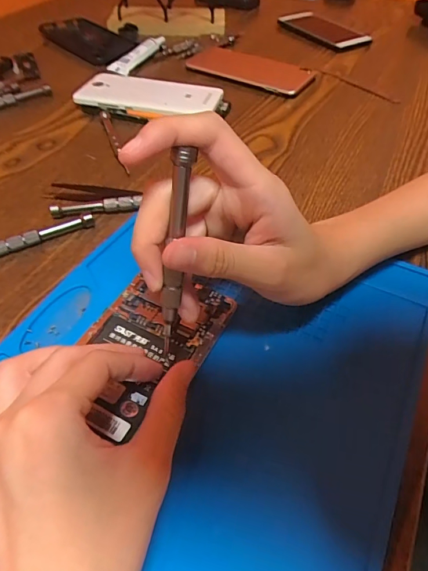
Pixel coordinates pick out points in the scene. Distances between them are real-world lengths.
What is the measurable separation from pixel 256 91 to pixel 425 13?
1.301ft

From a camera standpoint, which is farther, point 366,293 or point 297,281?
point 366,293

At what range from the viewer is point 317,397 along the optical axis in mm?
234

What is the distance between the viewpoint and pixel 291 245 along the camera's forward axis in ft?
0.67

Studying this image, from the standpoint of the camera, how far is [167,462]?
170 millimetres

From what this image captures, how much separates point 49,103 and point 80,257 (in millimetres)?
262

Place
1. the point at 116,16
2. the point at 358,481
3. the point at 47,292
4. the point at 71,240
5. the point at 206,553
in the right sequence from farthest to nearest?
the point at 116,16 > the point at 71,240 > the point at 47,292 > the point at 358,481 > the point at 206,553

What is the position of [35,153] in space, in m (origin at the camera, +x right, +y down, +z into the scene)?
(-0.170, -0.126, 0.397)

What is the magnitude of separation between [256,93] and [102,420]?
0.42 m

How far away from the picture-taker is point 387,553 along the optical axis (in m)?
0.19

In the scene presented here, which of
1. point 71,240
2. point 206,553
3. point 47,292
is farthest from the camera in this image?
point 71,240

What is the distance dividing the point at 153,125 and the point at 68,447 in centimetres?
12.5

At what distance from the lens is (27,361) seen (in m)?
0.19

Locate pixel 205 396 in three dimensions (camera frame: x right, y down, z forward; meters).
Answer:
(-0.005, 0.060, 0.226)

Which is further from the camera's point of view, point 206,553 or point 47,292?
point 47,292

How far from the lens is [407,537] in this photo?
19.0cm

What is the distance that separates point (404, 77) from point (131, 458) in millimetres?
655

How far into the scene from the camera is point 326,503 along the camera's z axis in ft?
0.65

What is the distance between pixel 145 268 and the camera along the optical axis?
19.1 cm

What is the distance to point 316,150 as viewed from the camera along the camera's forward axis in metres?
0.41

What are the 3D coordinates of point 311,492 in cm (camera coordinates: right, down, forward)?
(4.7, 10.1, 20.2)

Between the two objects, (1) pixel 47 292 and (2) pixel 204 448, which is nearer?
(2) pixel 204 448

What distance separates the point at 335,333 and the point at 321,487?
94mm
